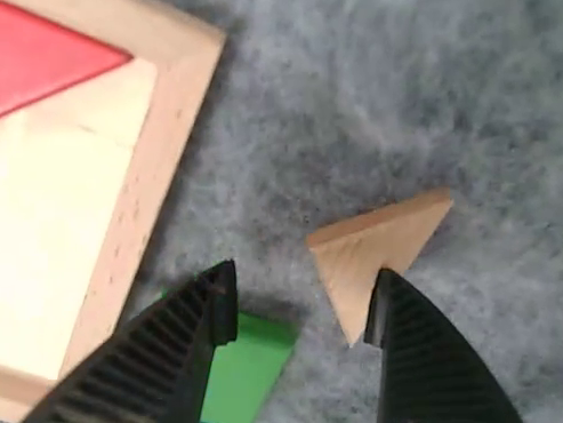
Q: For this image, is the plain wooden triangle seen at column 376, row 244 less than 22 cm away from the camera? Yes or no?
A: yes
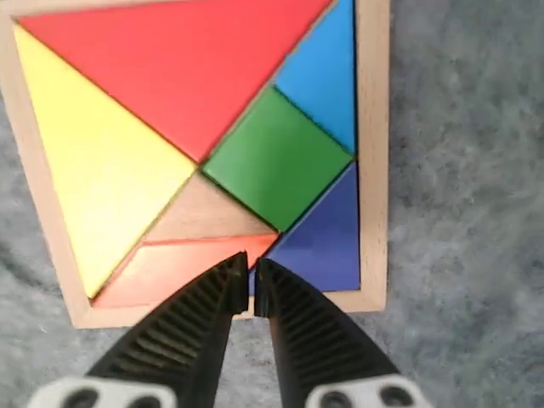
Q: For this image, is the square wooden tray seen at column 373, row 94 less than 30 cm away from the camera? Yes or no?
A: yes
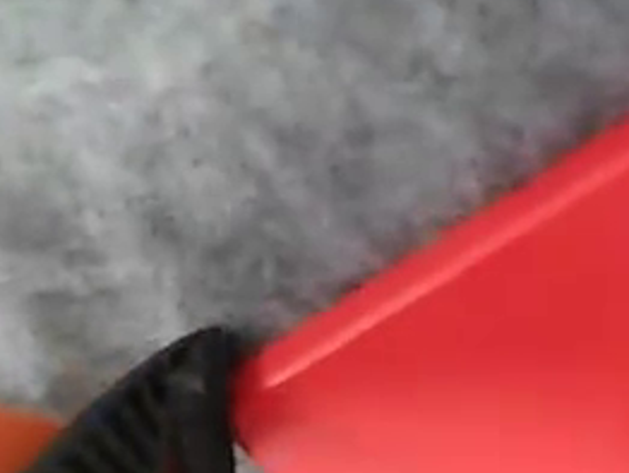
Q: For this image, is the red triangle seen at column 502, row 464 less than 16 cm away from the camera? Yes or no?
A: yes
